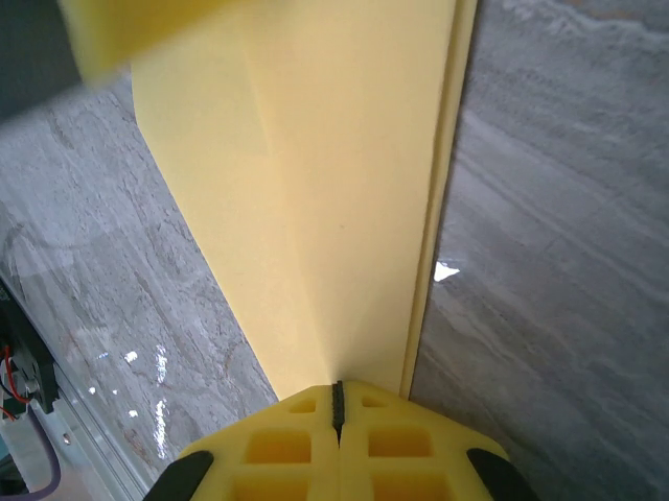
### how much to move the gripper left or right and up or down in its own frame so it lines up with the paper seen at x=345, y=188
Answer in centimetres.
right: 0.1 cm, up: 4.9 cm

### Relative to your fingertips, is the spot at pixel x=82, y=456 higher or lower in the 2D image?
lower

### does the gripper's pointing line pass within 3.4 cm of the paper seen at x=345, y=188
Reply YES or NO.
NO

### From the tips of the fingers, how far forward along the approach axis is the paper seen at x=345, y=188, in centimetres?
roughly 0.6 cm

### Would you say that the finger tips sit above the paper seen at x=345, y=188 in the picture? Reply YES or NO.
NO

